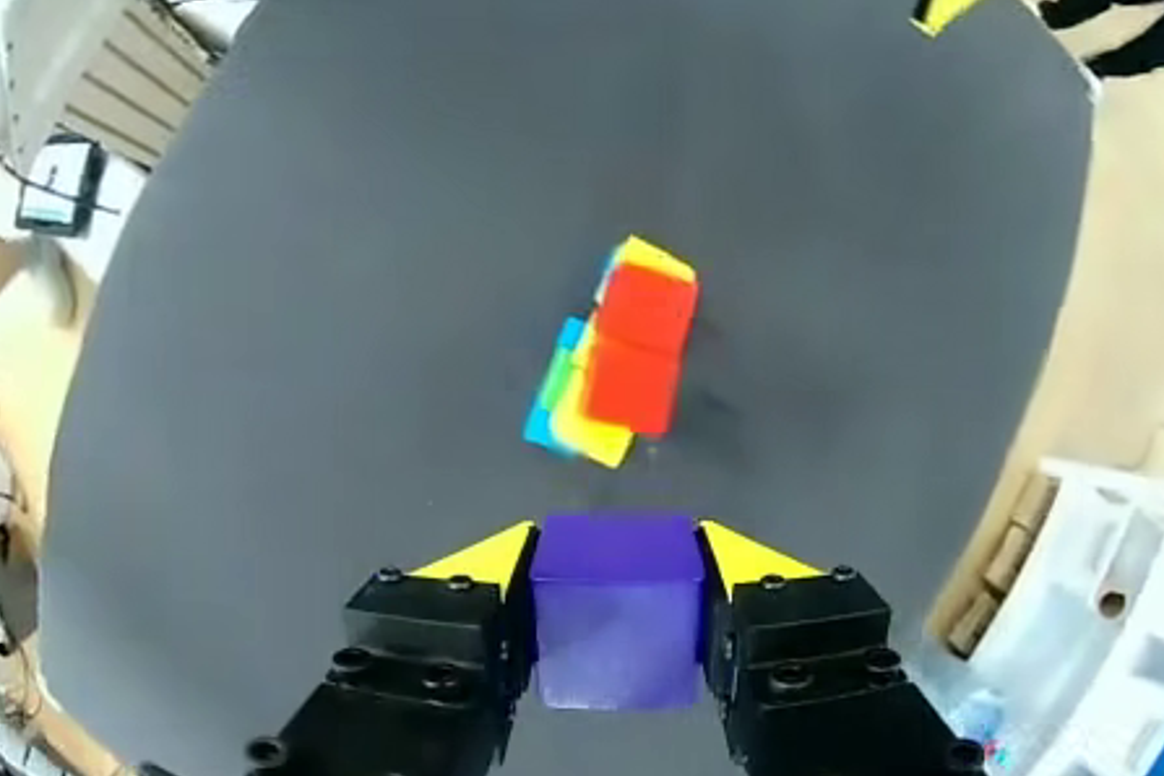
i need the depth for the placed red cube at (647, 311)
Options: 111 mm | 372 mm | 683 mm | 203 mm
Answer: 203 mm
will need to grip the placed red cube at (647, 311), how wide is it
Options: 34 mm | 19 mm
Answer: 34 mm
